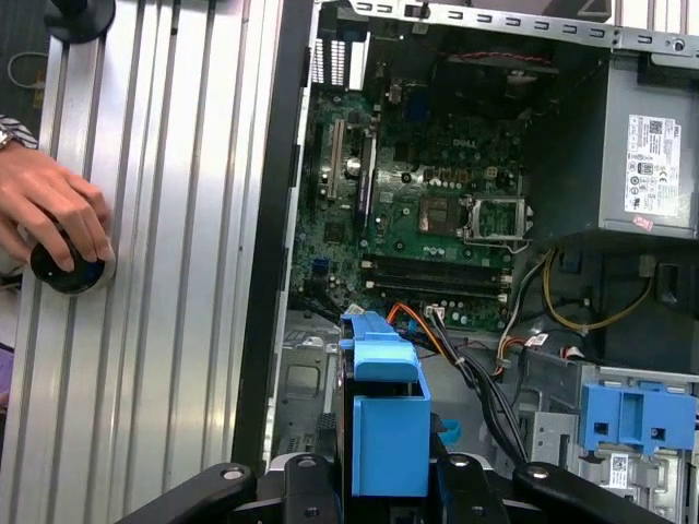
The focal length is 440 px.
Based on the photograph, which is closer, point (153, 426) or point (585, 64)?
point (585, 64)

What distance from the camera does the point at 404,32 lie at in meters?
0.339

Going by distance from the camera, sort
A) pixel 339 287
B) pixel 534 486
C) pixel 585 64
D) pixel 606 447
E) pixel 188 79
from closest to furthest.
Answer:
pixel 534 486, pixel 606 447, pixel 585 64, pixel 339 287, pixel 188 79

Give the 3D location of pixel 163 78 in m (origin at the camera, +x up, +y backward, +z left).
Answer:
(0.217, -0.493, 0.210)

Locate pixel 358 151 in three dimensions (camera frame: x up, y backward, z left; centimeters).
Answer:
(12.5, -46.7, -1.3)

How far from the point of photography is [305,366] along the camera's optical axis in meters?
0.474

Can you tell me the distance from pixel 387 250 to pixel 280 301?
0.612 feet

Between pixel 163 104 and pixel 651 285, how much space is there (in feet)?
1.770

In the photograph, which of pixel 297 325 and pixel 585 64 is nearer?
pixel 585 64

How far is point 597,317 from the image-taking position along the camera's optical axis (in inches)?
18.74

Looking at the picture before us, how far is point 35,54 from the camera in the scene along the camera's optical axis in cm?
135.4

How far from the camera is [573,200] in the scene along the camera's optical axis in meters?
0.373

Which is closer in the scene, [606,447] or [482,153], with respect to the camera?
[606,447]

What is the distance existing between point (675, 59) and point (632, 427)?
281 millimetres

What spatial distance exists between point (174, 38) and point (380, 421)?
534mm

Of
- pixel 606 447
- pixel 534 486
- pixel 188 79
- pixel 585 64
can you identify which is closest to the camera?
pixel 534 486

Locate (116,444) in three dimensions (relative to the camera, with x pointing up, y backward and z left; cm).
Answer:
(-19.4, -46.7, 25.1)

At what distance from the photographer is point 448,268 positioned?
462mm

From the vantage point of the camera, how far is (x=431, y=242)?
1.543 feet

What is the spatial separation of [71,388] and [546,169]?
55.1 cm

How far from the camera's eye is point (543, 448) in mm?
318

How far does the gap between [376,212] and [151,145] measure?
265 mm

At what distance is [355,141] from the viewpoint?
18.44 inches
